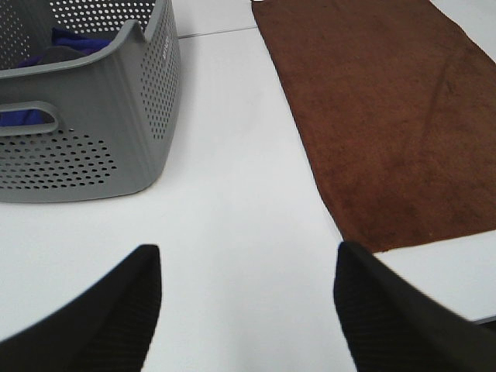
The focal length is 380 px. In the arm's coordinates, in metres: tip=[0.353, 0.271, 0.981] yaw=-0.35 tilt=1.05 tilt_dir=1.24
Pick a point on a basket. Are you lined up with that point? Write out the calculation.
Basket: at (94, 125)
Going straight down, the gripper lands: below the image
Error right in the image ≈ -0.147 m
Error up in the image ≈ 0.213 m
Image right, in the arm's axes = (cos(yaw), sin(yaw)) = (cos(-0.35), sin(-0.35)) = (0.939, -0.343)
Image up, in the arm's axes = (-sin(yaw), cos(yaw)) = (0.343, 0.939)
Move = error right × image right + error up × image up = -0.147 × (0.939, -0.343) + 0.213 × (0.343, 0.939) = (-0.065, 0.250) m
New position = tip + move = (0.353, 0.271) + (-0.065, 0.250) = (0.288, 0.521) m
Distance to move = √((-0.065)² + 0.250²) = 0.258 m
Lined up (within 0.02 m)? 0.258 ≥ 0.02, so no
